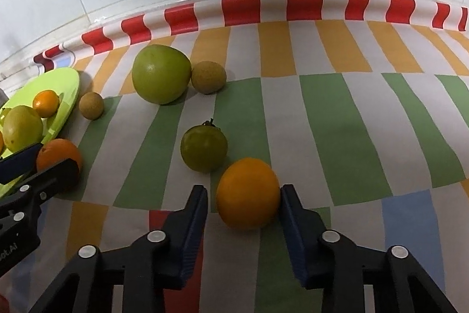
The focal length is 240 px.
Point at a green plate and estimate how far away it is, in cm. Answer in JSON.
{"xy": [64, 80], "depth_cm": 23.5}
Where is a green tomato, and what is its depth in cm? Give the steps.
Location: (203, 148)
Edge pixels: (183, 159), (225, 136)
Size in pixels = √((225 - 183)² + (159 - 136)²) = 48 px
True size ≈ 2.8 cm
Distance = focal length · true size / size in pixels = 240 · 2.8 / 48 = 14.0 cm
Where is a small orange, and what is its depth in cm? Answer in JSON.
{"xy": [46, 101], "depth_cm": 19.2}
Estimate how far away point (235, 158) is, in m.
0.149
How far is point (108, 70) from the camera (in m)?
0.253
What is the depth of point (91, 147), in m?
0.172
